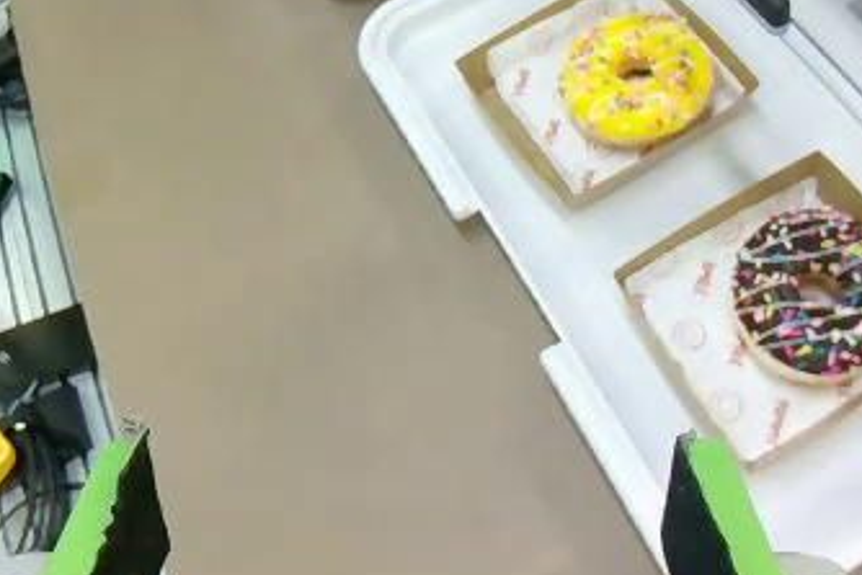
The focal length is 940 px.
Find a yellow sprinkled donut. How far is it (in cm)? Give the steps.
Pixel: (638, 70)
Endpoints: (561, 81), (711, 81)
Size in pixels = 711 - 561 = 150 px
Physical size ~ 9.2 cm
Depth = focal length * physical size / size in pixels = 940 * 9.2 / 150 = 57.7 cm
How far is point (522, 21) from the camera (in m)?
0.59
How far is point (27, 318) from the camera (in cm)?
80.2
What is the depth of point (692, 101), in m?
0.52
